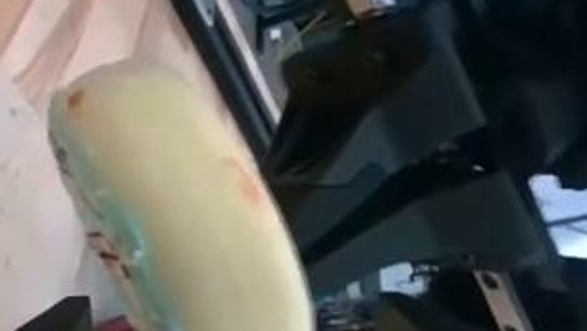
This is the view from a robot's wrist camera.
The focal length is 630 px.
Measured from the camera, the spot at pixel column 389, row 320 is 0.102 m away.
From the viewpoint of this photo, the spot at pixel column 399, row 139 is 0.154 m away.
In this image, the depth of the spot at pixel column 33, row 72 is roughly 0.341 m.
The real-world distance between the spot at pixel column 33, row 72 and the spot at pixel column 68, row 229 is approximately 0.092 m.
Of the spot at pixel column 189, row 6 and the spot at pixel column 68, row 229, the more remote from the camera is the spot at pixel column 189, row 6.
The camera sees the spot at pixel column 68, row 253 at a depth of 0.326 m.
